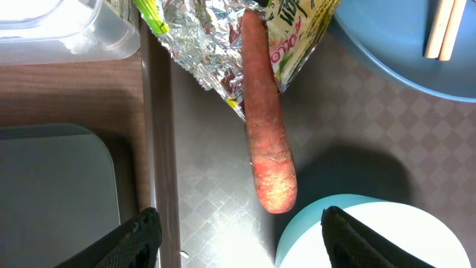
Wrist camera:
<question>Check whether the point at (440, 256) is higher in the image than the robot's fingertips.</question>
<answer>no</answer>
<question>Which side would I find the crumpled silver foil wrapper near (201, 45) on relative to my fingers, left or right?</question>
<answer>left</answer>
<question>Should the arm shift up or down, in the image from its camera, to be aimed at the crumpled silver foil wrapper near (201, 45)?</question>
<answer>up</answer>
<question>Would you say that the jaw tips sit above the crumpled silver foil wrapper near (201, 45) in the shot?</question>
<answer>no</answer>
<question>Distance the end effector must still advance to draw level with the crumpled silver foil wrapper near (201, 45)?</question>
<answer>0.095 m</answer>
